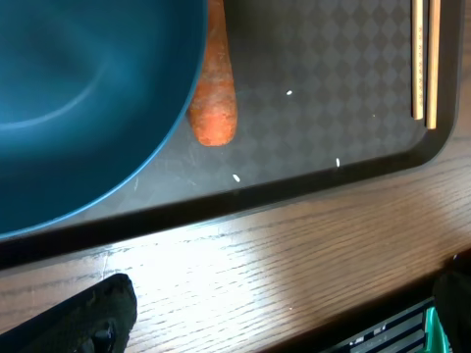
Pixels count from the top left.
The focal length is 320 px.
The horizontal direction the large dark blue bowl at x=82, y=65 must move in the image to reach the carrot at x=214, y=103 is right.
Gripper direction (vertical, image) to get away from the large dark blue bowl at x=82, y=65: down.
